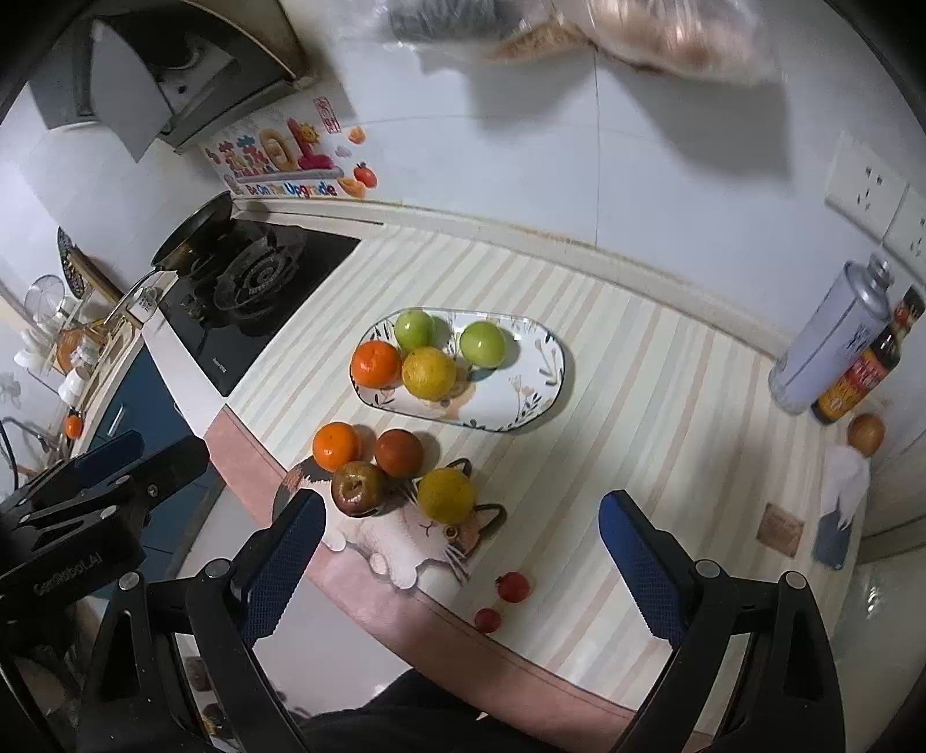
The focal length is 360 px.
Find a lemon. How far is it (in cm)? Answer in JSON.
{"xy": [445, 490], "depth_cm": 34.4}
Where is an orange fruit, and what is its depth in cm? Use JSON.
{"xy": [335, 445], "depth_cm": 39.7}
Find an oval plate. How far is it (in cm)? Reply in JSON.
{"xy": [503, 398], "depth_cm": 42.4}
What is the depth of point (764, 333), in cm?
35.4
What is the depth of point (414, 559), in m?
0.363
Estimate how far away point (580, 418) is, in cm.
40.0
